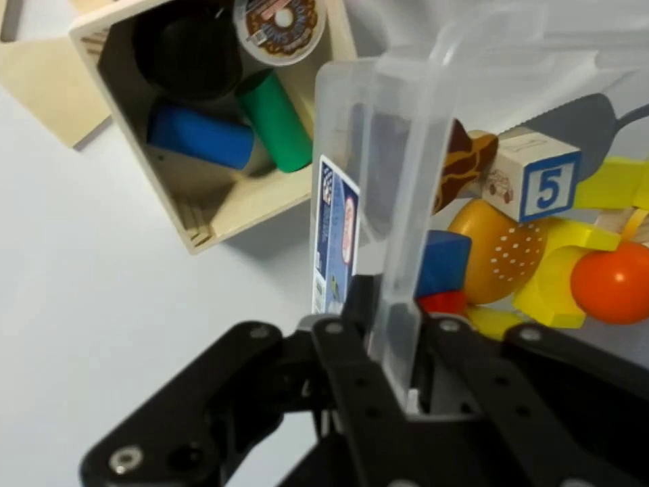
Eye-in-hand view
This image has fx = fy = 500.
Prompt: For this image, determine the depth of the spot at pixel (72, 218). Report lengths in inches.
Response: Its depth is about 12.3 inches.

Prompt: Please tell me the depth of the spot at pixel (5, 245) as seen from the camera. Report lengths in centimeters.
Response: It's 30.4 centimeters away.

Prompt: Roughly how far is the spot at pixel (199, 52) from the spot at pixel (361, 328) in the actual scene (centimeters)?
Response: Just about 18.9 centimeters.

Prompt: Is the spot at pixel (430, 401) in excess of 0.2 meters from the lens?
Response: Nope

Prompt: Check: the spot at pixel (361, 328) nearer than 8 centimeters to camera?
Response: Nope

